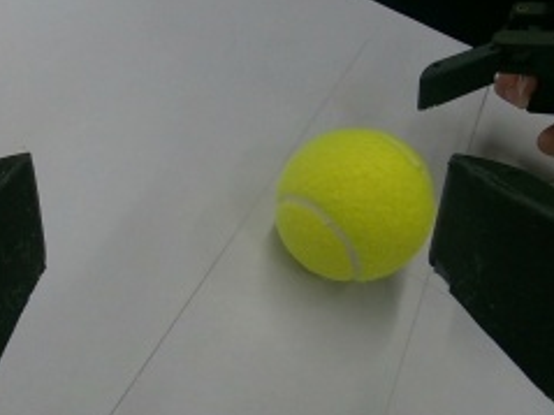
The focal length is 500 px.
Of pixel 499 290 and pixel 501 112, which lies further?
pixel 501 112

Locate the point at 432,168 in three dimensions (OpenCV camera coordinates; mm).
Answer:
(92, -23, 320)

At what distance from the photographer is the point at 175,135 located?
0.264 metres

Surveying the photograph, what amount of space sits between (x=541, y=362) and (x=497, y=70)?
0.233 meters

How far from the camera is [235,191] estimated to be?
25.4 centimetres

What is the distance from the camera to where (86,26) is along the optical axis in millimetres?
298

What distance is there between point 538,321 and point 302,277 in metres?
0.156

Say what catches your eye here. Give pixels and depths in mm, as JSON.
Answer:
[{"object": "ball", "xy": [358, 207], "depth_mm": 195}]

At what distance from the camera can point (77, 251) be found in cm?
20.2

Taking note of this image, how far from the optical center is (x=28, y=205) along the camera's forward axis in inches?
3.54

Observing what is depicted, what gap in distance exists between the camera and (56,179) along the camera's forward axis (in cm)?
22.1

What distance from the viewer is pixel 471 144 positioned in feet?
1.146

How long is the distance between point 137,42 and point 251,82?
2.91 inches

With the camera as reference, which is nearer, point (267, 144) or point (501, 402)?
point (501, 402)

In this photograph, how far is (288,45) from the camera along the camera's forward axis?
1.161ft

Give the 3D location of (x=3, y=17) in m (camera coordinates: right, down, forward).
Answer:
(-0.161, -0.113, 0.279)

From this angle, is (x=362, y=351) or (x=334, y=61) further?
(x=334, y=61)

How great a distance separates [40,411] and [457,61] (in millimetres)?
254
